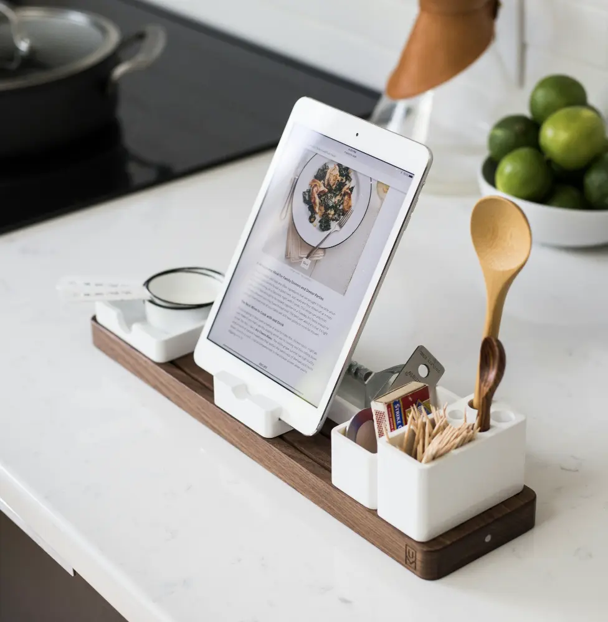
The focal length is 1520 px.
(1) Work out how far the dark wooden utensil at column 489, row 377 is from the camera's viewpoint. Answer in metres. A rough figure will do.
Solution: Looks like 0.97 m.
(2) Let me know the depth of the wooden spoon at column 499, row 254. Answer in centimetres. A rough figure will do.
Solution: Maybe 101 cm.
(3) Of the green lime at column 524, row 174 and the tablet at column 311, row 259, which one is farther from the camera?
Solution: The green lime is the more distant one.
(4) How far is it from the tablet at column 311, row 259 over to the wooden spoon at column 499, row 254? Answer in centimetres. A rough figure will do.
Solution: Close to 13 cm.
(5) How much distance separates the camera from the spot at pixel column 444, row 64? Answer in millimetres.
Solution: It's roughly 1416 mm from the lens.
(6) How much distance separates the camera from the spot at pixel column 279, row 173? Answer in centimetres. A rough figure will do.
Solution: Roughly 109 cm.
